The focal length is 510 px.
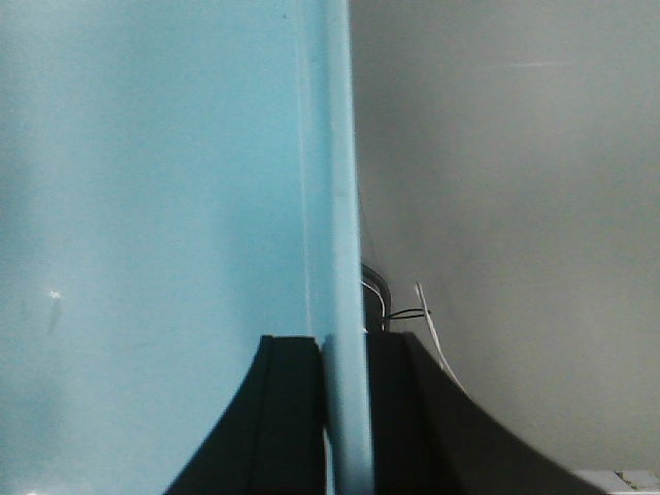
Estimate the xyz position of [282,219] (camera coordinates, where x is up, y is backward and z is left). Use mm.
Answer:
(4, -193, 18)

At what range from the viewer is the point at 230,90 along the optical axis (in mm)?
191

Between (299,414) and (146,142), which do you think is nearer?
(299,414)

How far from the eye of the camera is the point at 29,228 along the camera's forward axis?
0.628 feet

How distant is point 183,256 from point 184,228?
10 millimetres

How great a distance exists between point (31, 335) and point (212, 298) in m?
0.07

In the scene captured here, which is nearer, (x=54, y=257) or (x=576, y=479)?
(x=576, y=479)

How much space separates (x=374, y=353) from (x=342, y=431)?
1.6 cm

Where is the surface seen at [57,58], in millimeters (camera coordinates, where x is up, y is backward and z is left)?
(64, -191, 101)

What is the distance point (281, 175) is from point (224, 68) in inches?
1.77

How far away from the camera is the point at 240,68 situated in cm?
19.2

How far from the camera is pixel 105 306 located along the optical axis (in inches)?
7.54

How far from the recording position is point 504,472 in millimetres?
67

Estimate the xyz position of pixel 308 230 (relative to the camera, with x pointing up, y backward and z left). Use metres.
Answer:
(0.000, -0.190, 0.008)

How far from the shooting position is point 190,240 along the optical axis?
19.1cm

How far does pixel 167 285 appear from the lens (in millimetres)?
191

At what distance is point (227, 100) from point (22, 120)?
0.08 m

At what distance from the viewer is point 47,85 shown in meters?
0.19

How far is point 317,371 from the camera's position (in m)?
0.10

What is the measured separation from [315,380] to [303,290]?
0.303ft
